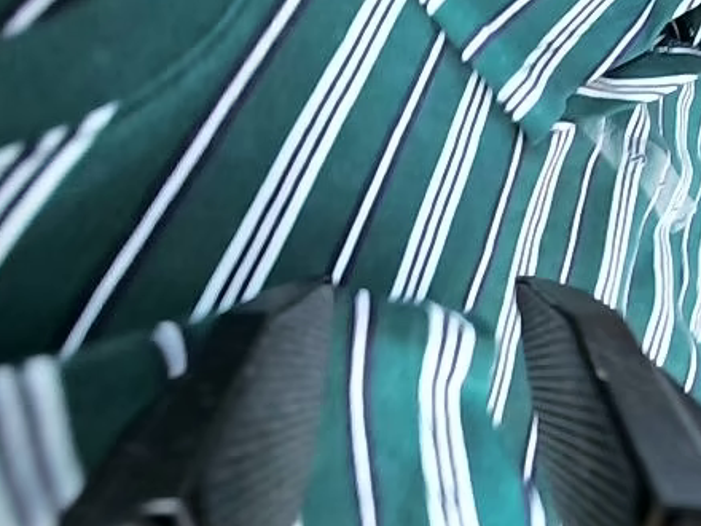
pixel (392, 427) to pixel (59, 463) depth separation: 34mm
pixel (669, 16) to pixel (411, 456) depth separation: 78mm
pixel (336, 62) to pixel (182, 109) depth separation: 22mm
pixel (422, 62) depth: 154mm
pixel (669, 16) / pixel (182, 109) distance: 207mm
